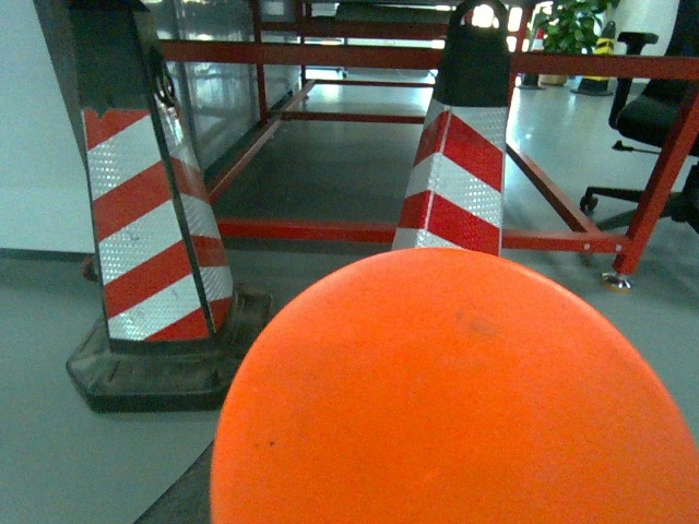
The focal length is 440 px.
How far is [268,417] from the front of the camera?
0.227ft

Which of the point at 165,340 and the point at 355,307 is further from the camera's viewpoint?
the point at 165,340

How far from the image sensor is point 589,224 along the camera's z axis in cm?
122.2

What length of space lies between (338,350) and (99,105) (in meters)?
0.716

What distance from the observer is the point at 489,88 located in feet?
2.229

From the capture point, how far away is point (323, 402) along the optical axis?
69 mm

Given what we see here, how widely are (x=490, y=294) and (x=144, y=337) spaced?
32.93 inches

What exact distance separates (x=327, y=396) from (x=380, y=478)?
0.014 m

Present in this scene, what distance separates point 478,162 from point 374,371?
709mm

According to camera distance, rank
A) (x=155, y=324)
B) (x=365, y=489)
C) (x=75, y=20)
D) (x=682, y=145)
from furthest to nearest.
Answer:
(x=682, y=145) → (x=155, y=324) → (x=75, y=20) → (x=365, y=489)

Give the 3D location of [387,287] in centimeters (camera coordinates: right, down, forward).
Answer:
(0.6, 0.3, 8.4)

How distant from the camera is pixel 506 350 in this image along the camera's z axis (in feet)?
0.237

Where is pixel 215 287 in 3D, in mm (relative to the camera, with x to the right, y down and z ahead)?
(-269, 30, 838)

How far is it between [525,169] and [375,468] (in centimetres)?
177.9

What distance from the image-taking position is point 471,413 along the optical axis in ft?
0.217

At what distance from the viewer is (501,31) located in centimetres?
65.9

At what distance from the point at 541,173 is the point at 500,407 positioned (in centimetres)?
169.2

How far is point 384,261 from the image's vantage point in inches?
3.61

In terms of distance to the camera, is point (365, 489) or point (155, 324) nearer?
point (365, 489)

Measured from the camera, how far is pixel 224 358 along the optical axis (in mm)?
832

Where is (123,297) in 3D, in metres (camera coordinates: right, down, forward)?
(-0.405, 0.044, 0.764)

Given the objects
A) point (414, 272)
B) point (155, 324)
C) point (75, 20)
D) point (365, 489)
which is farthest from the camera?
point (155, 324)

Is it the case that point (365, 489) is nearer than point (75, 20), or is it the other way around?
point (365, 489)
